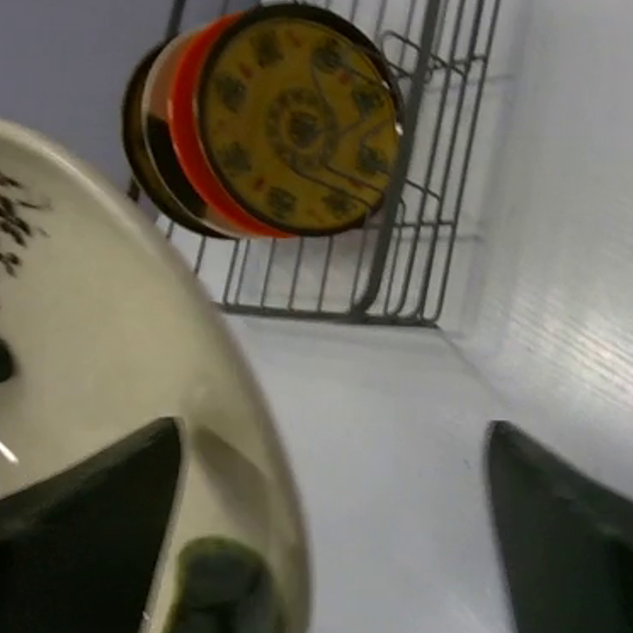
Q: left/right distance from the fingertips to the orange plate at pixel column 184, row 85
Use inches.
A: Left: 4.1 inches
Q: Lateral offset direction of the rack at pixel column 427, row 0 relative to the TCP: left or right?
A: Right
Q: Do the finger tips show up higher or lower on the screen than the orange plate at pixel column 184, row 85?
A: Lower
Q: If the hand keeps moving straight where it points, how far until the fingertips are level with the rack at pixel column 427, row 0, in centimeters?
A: 41.0 centimeters
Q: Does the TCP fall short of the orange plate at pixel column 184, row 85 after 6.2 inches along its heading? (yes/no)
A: Yes
